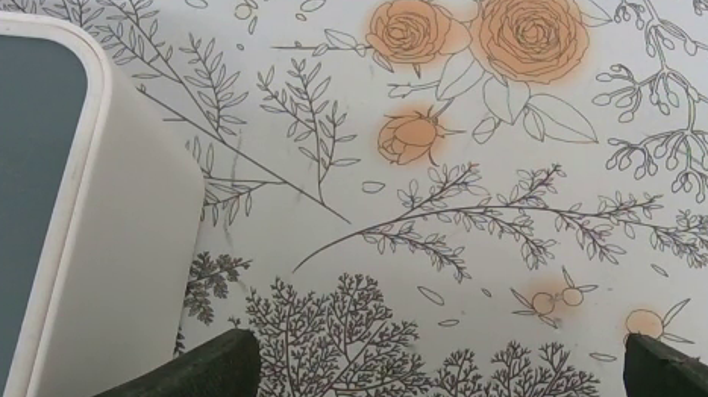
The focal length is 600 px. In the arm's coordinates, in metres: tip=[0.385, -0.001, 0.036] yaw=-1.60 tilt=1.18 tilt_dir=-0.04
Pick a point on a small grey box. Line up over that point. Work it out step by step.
Small grey box: pixel (15, 208)
Where the gripper would land: (436, 359)
Offset right in the image ≈ -0.089 m
Offset up in the image ≈ 0.020 m
Image right, in the arm's axes = (cos(yaw), sin(yaw)) = (cos(-1.60), sin(-1.60)) = (-0.029, -1.000)
Image up, in the arm's axes = (-sin(yaw), cos(yaw)) = (1.000, -0.029)
Move = offset right × image right + offset up × image up = -0.089 × (-0.029, -1.000) + 0.020 × (1.000, -0.029) = (0.023, 0.088) m
New position = tip + move = (0.385, -0.001) + (0.023, 0.088) = (0.408, 0.087) m
Distance to move = √(0.023² + 0.088²) = 0.091 m
Lined up before moving (within 0.02 m)? 0.091 ≥ 0.02, so no
